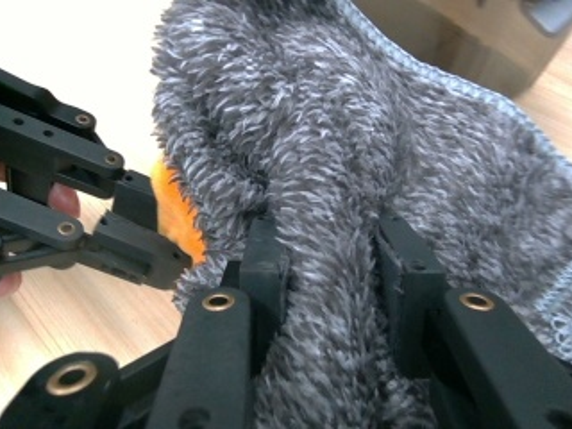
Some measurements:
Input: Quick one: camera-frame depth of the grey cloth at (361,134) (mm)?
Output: Approximately 93 millimetres.
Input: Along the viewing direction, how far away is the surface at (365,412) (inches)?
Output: The depth is 3.0 inches.
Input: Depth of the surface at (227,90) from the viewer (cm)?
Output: Looks like 9.3 centimetres.
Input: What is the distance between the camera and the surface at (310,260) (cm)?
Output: The depth is 8.2 centimetres.
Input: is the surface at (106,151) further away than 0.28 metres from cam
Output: No.
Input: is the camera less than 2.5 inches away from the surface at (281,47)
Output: No.
